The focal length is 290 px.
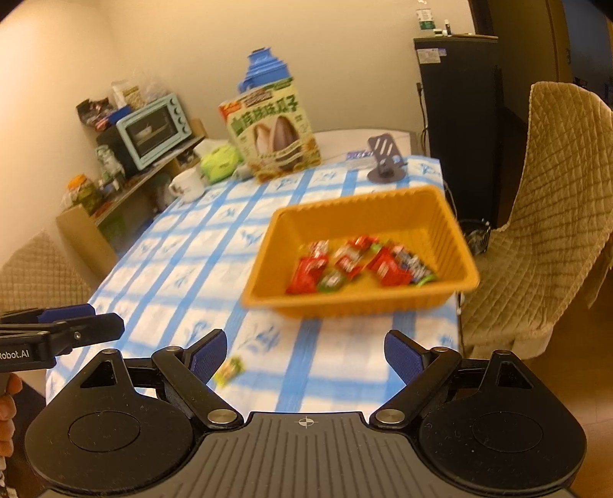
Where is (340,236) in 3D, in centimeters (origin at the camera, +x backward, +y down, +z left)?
(-48.3, -4.9, -5.8)

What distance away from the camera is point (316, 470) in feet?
0.139

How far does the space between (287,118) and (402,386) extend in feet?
2.102

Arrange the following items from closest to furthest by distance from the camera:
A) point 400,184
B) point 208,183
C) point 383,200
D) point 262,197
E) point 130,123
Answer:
point 383,200, point 400,184, point 262,197, point 208,183, point 130,123

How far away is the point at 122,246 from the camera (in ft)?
4.562

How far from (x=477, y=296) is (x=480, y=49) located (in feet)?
2.624

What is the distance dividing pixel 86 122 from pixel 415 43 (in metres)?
1.646

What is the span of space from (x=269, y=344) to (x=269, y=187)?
480 millimetres

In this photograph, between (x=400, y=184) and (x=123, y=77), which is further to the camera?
(x=123, y=77)

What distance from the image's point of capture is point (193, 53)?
45.58 inches

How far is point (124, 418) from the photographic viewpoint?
0.157 ft

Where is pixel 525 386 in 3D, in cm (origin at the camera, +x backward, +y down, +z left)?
(-6.1, 3.6, -6.5)

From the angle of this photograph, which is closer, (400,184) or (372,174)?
(400,184)

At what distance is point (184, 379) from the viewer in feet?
0.234

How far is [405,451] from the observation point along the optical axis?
4.5cm

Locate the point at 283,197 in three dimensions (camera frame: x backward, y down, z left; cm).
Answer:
(-66.4, -16.1, 5.5)

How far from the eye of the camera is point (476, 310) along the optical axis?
65.9cm

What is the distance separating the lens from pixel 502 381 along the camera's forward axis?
71 mm

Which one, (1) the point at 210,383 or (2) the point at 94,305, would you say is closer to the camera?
(1) the point at 210,383

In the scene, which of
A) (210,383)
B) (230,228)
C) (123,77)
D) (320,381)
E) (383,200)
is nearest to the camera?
(320,381)

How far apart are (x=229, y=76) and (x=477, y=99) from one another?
120.0 cm

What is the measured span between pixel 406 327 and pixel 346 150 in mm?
613

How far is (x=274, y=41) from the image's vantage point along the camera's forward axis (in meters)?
1.047
